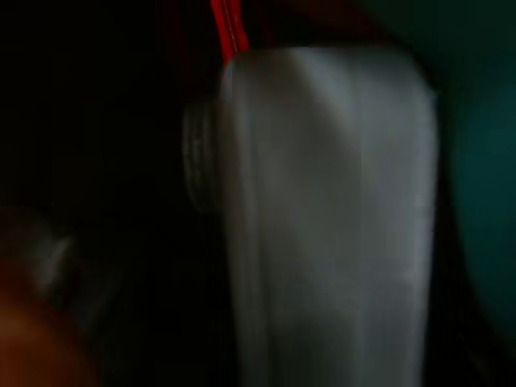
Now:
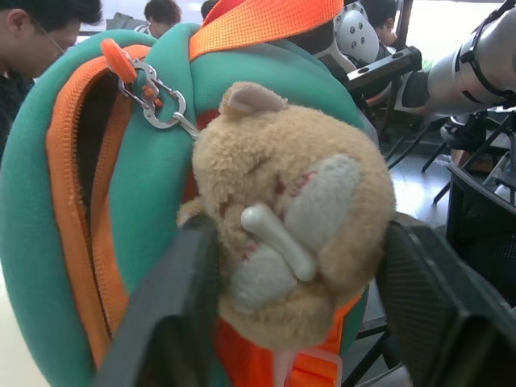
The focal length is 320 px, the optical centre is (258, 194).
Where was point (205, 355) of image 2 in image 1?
on the gripper
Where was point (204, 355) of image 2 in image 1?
on the gripper
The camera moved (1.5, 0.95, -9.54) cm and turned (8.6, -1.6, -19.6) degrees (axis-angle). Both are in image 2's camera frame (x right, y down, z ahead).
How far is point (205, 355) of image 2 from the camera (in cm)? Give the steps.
In image 1: it moves with the camera, so can't triangulate
Depth ≈ 7.0 cm
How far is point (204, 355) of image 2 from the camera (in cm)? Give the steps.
In image 1: it moves with the camera, so can't triangulate
Depth ≈ 6.9 cm
